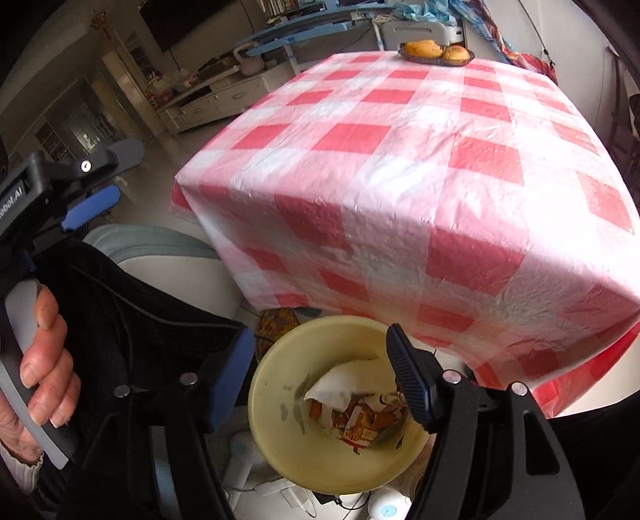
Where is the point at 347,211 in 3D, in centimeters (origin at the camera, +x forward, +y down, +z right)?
(14.4, -3.4, 1.6)

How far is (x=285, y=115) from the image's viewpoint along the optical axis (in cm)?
25.2

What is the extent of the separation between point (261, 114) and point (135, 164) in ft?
0.785

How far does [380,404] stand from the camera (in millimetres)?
345

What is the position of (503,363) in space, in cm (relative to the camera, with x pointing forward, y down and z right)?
(20.9, 10.9, 21.1)

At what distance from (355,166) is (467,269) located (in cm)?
9.9

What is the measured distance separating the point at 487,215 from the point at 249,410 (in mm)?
289

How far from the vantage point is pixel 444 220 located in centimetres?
11.6

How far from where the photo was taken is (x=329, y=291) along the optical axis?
30.2 cm

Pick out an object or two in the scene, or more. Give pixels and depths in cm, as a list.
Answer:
- table (400,159): 14.8 cm
- trash (360,412): 34.8 cm
- yellow bin (280,416): 29.8 cm

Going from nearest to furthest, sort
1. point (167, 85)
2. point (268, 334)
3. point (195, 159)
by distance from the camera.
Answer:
point (195, 159)
point (268, 334)
point (167, 85)

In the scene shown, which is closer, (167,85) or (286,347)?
(286,347)

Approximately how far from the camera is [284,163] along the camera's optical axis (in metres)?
0.183

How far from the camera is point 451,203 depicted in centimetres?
11.8

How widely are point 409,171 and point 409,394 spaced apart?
0.414 feet

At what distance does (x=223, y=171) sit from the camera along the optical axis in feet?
0.685

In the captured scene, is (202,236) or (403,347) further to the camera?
(202,236)

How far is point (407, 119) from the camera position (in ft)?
0.588
